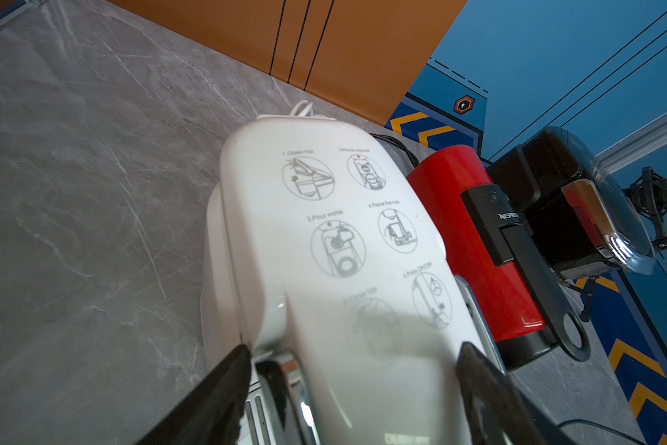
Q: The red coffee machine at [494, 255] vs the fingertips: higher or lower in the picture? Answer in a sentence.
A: The red coffee machine at [494, 255] is higher in the picture.
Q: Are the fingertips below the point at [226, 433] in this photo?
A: No.
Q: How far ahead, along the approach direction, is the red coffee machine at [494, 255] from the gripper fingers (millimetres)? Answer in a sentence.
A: The remaining forward travel before the fingers are even with the red coffee machine at [494, 255] is 121 mm.
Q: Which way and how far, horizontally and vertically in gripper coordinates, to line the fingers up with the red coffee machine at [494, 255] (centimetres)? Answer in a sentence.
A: Aligning the claw with the red coffee machine at [494, 255] in the end effector's frame takes 12.1 cm right and 4.4 cm down.
